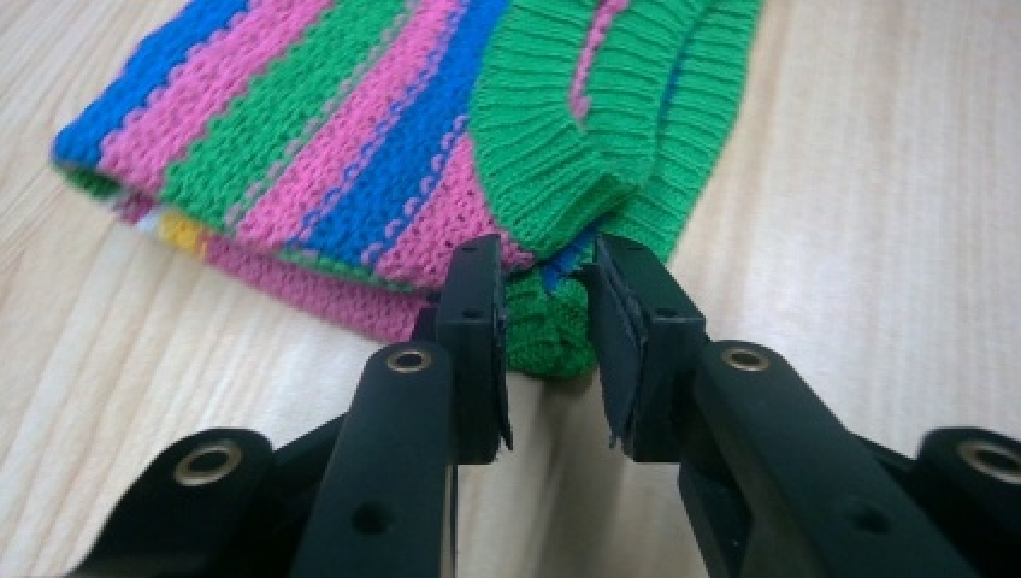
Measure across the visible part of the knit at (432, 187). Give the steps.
Real size ≈ 14.9 cm
Edge pixels: (85, 187), (699, 187)
Size in the image = 699 − 85 = 614 px
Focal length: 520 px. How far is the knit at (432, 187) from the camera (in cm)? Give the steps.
Depth = focal length × real size / size in the image = 520 × 14.9 / 614 = 12.6 cm
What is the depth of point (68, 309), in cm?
12.9
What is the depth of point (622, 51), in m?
0.134
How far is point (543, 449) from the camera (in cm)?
10.3
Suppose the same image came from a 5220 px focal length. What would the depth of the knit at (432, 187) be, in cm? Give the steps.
Depth = focal length × real size / size in the image = 5220 × 14.9 / 614 = 126.7 cm
